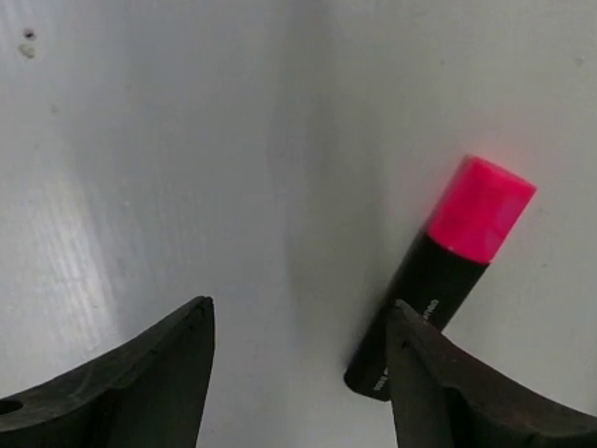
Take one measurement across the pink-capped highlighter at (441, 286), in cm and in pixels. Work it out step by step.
Real size ≈ 2.7 cm
Edges: (404, 263), (464, 301)
Apparent size = √((464 - 404)² + (301 - 263)²) = 71 px
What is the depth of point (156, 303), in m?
0.206
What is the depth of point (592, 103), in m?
0.188
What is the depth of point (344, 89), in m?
0.178
